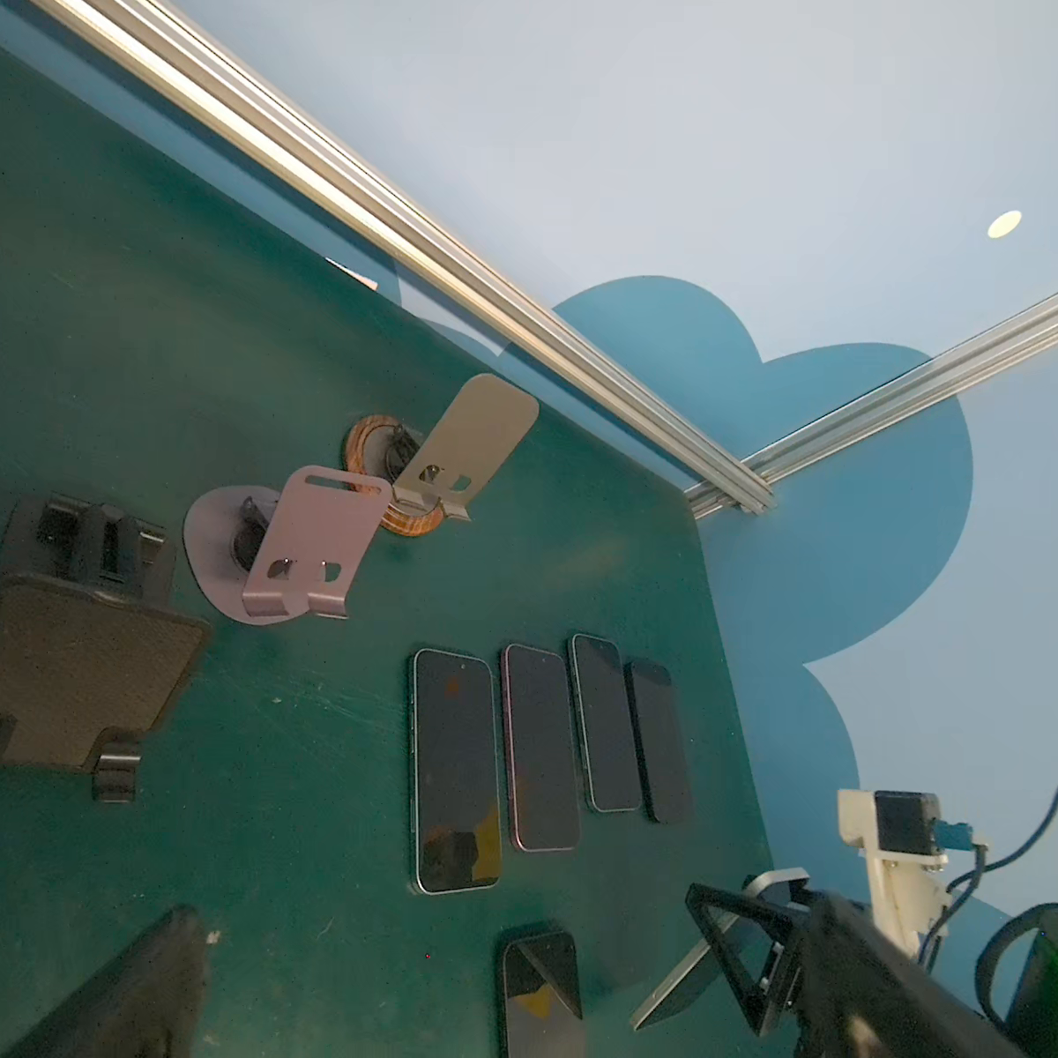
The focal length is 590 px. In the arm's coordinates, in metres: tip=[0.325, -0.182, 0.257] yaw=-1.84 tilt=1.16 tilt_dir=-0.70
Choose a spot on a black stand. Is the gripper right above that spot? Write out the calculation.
Black stand: pixel (81, 677)
Where the gripper would land: (88, 946)
Gap right in the picture ≈ -0.042 m
Gap up in the picture ≈ 0.080 m
Picture right, in the arm's axes = (cos(yaw), sin(yaw)) = (cos(-1.84), sin(-1.84)) = (-0.266, -0.964)
Picture up, in the arm's axes = (-sin(yaw), cos(yaw)) = (0.964, -0.266)
Move = gap right * picture right + gap up * picture up = -0.042 * (-0.266, -0.964) + 0.080 * (0.964, -0.266) = (0.088, 0.019) m
New position = tip + move = (0.325, -0.182) + (0.088, 0.019) = (0.413, -0.163) m
Length of the move = sqrt(0.088^2 + 0.019^2) = 0.090 m
Lined up (within 0.02 m)? 0.090 >= 0.02, so no
